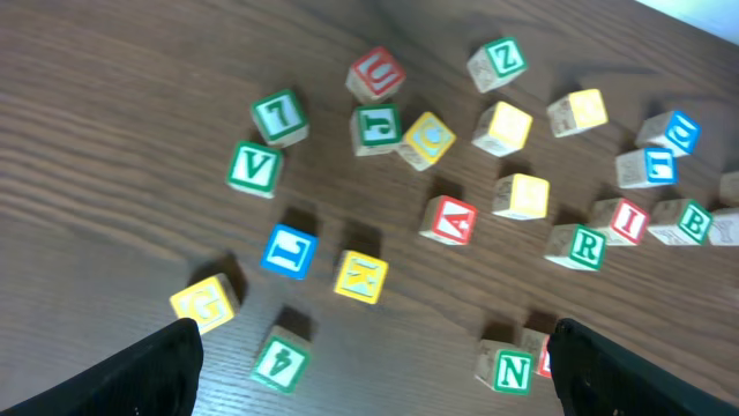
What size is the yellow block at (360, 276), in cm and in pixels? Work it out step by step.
Real size ≈ 3.1 cm
Edges: (339, 270), (382, 283)
Size in pixels = sqrt((382 - 339)^2 + (283 - 270)^2) = 45 px
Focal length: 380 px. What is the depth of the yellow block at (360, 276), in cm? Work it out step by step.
Distance = focal length * real size / size in pixels = 380 * 3.1 / 45 = 26.2 cm
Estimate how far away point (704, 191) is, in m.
0.36
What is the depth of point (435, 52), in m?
0.32
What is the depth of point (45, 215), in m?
0.25
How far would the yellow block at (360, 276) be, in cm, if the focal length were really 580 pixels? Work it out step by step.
Distance = focal length * real size / size in pixels = 580 * 3.1 / 45 = 40.0 cm
